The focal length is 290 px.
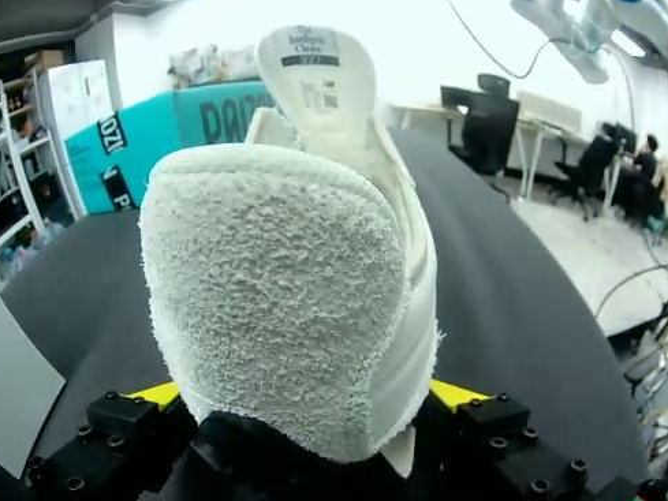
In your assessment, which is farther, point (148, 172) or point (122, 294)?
point (148, 172)

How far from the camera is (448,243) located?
0.24m

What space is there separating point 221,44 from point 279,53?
134.88 inches

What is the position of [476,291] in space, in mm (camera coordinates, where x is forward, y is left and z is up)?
(185, -101, -27)

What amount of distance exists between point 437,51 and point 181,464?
332.7 cm

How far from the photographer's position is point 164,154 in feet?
1.05

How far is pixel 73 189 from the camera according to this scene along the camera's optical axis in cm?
190.6

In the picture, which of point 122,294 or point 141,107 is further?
point 141,107

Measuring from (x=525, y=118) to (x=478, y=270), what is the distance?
337.7 cm

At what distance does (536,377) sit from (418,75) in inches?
123.17

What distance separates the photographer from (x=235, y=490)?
0.268 feet

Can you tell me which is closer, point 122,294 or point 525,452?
point 525,452

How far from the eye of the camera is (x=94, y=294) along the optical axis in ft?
0.64

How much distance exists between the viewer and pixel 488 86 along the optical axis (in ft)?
5.37

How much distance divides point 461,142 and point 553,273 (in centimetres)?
263.8

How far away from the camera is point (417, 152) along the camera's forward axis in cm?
54.6

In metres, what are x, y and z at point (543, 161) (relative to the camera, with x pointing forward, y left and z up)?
(2.657, -2.487, 1.117)

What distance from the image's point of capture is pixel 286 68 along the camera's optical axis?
13.1cm

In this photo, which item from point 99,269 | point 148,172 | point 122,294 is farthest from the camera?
point 148,172

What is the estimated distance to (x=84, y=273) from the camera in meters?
0.23

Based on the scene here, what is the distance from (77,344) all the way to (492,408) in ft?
0.82

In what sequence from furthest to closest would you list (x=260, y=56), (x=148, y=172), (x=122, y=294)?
(x=148, y=172) → (x=122, y=294) → (x=260, y=56)

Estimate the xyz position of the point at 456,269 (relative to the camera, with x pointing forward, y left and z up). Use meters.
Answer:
(0.208, -0.095, -0.013)
